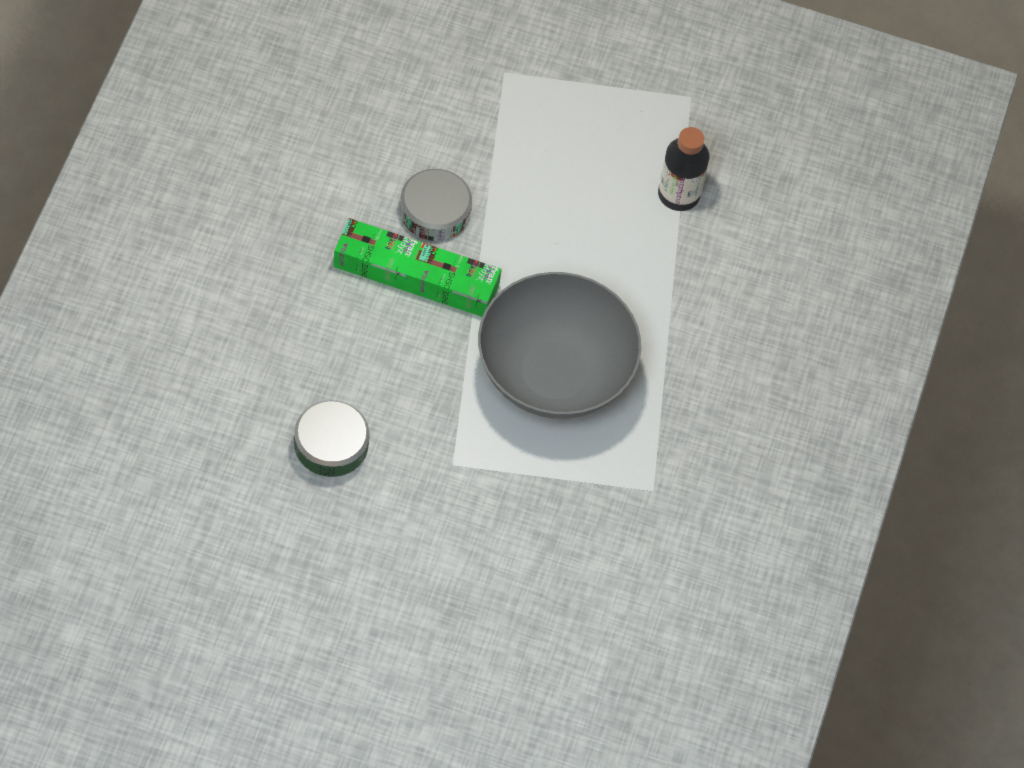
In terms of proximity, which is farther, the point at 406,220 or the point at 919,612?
the point at 919,612

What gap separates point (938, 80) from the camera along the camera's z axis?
402.3 cm

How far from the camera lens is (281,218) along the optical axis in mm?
3852

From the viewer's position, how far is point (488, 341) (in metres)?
3.74

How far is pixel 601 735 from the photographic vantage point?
3.56m

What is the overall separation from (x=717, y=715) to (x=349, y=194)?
784 millimetres

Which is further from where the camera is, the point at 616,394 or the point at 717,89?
the point at 717,89

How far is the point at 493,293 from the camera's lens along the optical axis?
379.7 centimetres

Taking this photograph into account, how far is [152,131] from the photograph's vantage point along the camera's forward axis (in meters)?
3.90

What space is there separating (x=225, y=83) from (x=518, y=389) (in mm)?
547

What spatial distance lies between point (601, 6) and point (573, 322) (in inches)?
18.48

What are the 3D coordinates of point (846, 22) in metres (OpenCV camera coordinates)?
(0.418, -0.452, 4.055)

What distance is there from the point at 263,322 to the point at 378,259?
15.3 cm

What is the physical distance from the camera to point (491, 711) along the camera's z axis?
3562mm

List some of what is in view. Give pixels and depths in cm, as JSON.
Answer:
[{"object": "box", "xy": [416, 267], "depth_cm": 378.7}]

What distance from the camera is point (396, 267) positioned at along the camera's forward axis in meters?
3.79

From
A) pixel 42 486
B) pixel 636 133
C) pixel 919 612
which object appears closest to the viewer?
pixel 42 486

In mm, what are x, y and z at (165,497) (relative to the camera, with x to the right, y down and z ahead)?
(-391, 128, 3660)
